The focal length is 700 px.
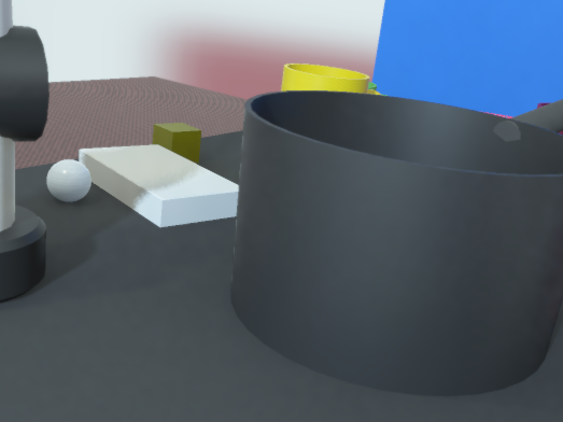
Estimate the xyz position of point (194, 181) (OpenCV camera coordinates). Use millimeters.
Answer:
(-69, -24, 554)

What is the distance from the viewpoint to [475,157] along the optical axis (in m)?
0.477

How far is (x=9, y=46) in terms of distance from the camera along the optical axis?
0.353 metres

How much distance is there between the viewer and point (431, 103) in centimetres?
48.3

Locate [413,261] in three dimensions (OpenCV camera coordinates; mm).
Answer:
(60, 23, 315)

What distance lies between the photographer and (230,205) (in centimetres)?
54.5

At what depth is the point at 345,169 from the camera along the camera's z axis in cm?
31.3

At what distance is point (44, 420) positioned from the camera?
29.1cm

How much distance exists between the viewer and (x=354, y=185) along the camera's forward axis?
1.027 ft

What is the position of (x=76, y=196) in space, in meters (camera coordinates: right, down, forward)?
(-0.154, -0.011, 0.531)

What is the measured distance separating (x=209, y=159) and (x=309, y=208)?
392 mm

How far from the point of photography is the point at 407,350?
0.331 meters

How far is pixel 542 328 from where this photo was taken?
14.03 inches
